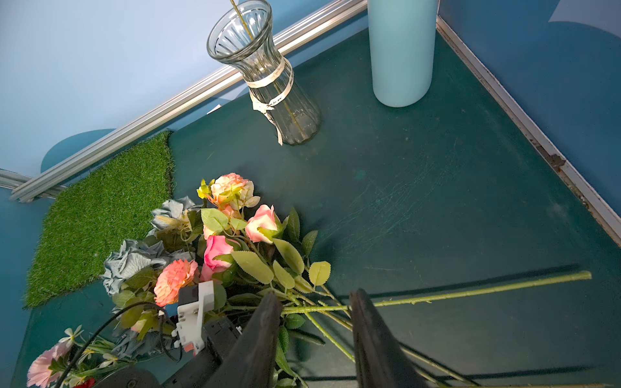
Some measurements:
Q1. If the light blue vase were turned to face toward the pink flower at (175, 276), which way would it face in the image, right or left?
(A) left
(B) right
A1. A

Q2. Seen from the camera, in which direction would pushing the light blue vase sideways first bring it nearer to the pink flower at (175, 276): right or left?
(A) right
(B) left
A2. B

